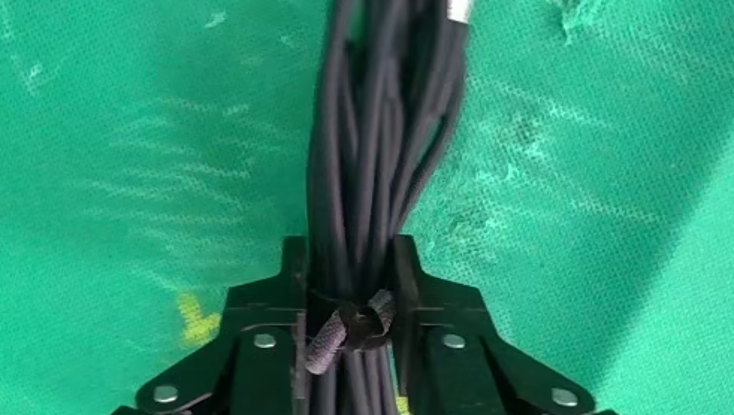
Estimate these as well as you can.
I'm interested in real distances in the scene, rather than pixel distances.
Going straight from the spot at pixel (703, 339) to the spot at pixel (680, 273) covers 2.3 centimetres.
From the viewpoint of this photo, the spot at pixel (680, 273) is 19.7 centimetres away.
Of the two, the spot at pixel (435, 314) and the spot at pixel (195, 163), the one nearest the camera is the spot at pixel (435, 314).
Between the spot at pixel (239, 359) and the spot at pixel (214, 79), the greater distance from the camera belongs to the spot at pixel (214, 79).
